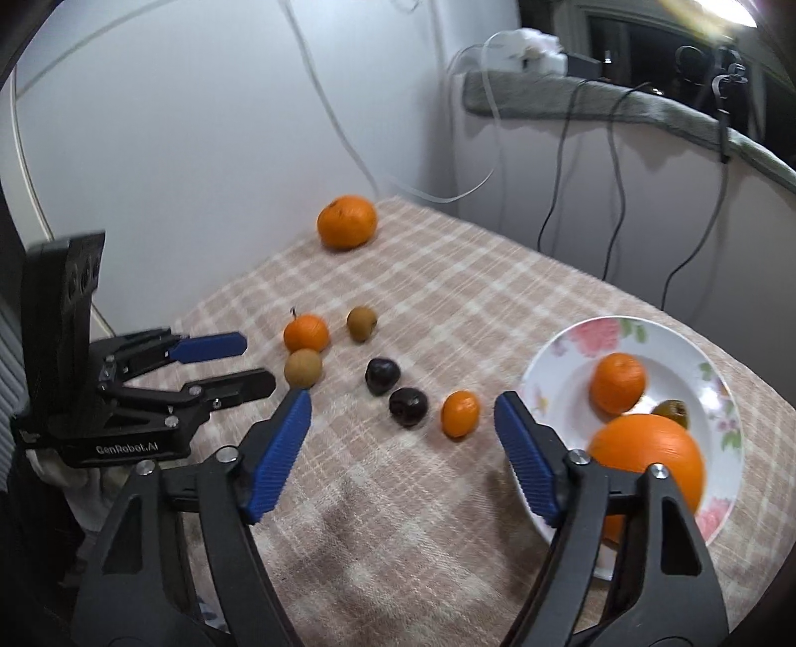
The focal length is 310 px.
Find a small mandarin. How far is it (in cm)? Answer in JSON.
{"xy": [459, 413], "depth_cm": 17.0}
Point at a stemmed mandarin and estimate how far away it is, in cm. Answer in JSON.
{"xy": [306, 333], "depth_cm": 22.4}
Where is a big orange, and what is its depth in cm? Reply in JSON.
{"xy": [347, 221], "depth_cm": 32.8}
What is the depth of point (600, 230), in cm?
38.1
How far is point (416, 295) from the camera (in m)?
0.277
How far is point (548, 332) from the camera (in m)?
0.223
